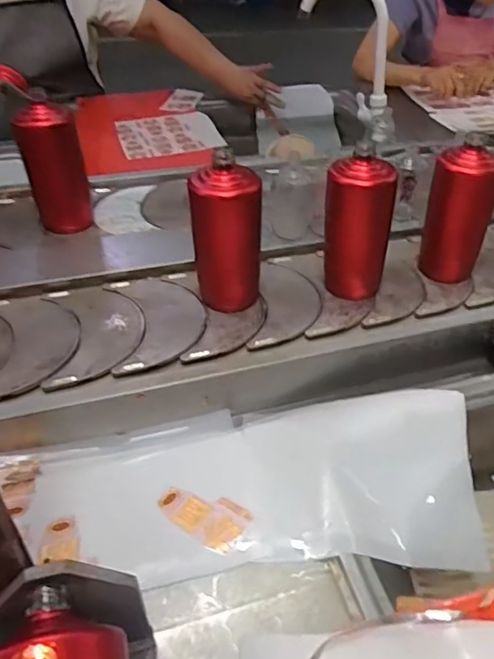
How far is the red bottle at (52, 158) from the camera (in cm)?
79.0
